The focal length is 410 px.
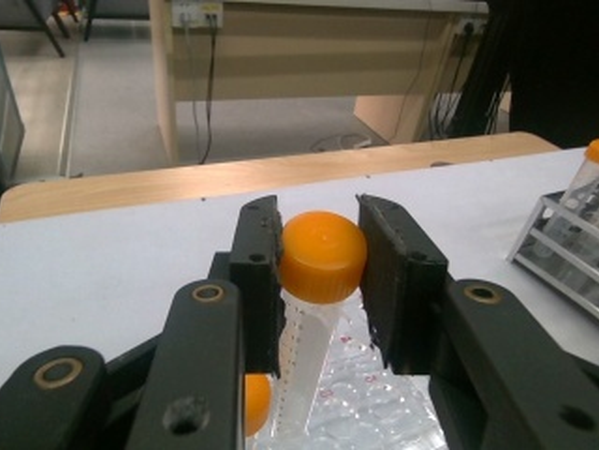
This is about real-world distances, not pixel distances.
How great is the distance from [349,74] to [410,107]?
1.243 feet

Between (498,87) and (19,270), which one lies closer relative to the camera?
(19,270)

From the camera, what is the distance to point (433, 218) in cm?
43.9

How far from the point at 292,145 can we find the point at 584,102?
3.909 feet

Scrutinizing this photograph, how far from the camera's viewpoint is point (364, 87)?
173.2 cm

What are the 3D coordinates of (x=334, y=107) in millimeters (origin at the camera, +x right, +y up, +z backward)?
(212, 729, -2549)

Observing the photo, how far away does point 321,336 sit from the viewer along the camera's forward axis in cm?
11.0

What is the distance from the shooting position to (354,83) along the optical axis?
170.6 cm

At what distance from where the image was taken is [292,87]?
1632 millimetres

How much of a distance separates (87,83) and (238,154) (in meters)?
1.34

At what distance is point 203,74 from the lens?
147.2 centimetres

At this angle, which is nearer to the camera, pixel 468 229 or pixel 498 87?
pixel 468 229

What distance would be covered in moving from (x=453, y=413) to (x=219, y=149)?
1.96 meters

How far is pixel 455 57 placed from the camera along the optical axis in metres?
1.78

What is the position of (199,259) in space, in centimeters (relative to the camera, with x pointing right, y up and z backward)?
(-8.6, -3.0, -34.3)

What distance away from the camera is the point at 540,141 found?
70.3 cm

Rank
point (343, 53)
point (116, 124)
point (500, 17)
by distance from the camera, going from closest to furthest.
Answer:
point (500, 17) < point (343, 53) < point (116, 124)
